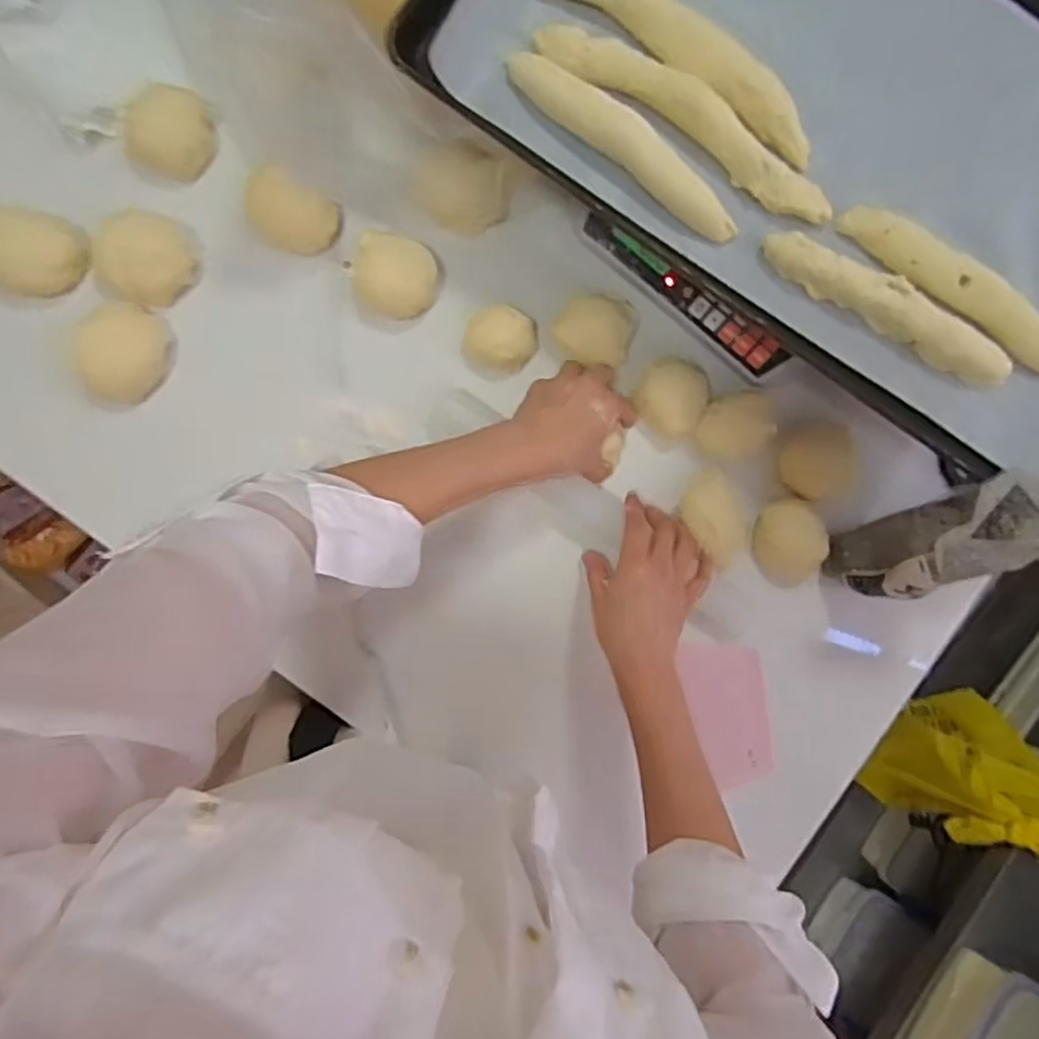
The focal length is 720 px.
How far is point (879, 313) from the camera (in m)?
0.507
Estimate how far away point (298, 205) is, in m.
0.553
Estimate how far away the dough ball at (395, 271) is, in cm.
57.2
